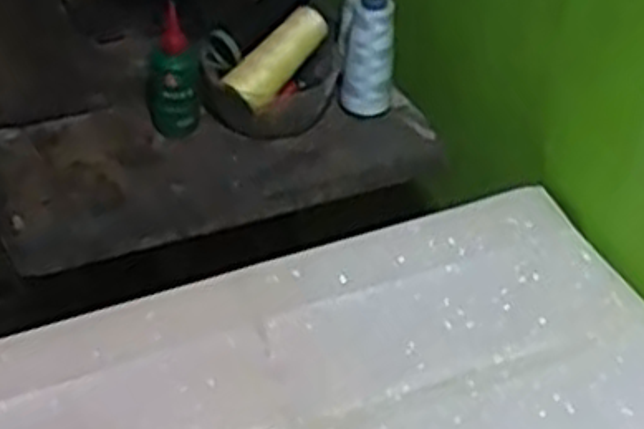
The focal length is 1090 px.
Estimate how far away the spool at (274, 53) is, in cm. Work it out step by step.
Edge pixels: (239, 97), (322, 15)
True size ≈ 10.3 cm
Size in pixels = sqrt((322 - 239)^2 + (97 - 15)^2) = 117 px
Distance from the camera = focal length * true size / size in pixels = 1090 * 10.3 / 117 = 96.0 cm
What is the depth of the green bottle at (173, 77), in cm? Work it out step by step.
Edge pixels: (173, 0), (173, 138)
True size ≈ 11.9 cm
Size in pixels = 138 - 0 = 138 px
Distance from the camera = focal length * true size / size in pixels = 1090 * 11.9 / 138 = 94.0 cm
